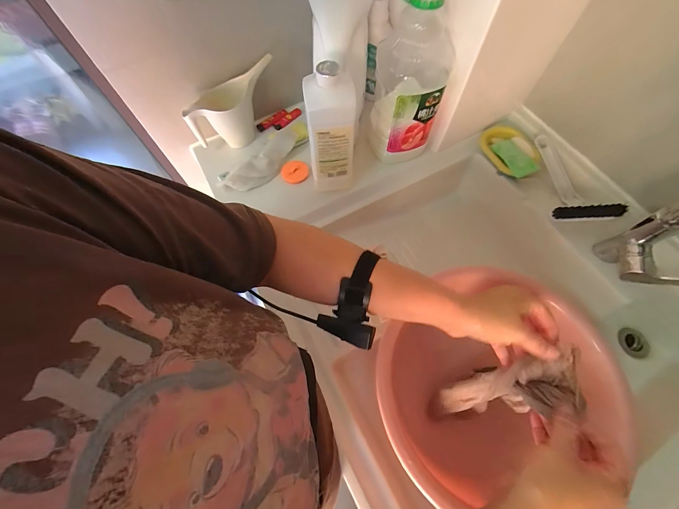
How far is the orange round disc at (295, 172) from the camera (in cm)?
61.3
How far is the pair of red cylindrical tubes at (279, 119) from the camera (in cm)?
67.6
